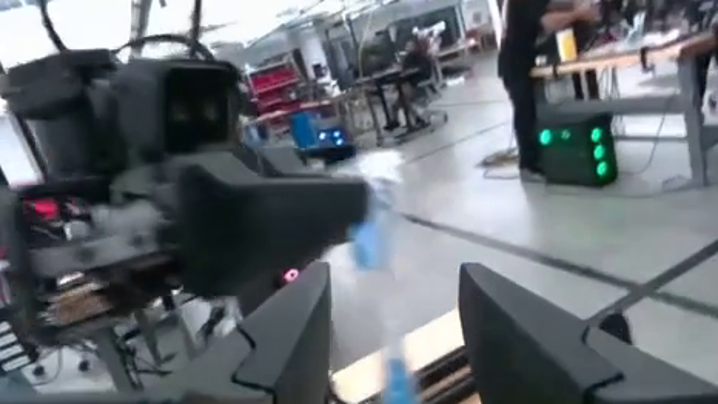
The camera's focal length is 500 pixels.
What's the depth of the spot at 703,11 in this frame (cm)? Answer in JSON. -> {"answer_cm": 307.1}
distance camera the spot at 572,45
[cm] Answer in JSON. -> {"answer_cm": 334.9}
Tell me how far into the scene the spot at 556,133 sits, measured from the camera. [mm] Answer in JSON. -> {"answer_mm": 3524}
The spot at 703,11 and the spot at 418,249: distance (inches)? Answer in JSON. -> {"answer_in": 90.2}
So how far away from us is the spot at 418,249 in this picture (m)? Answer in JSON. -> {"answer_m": 3.299}
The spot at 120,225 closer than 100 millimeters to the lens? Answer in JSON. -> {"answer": false}
